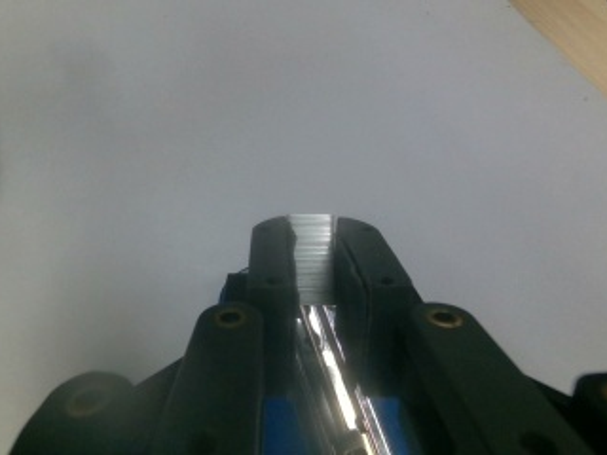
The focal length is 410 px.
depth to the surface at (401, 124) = 23.2cm
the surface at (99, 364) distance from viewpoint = 16.1cm
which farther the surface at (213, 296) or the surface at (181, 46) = the surface at (181, 46)
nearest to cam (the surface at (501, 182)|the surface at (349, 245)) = the surface at (349, 245)
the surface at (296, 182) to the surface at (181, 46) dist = 13.0cm
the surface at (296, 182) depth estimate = 21.0cm
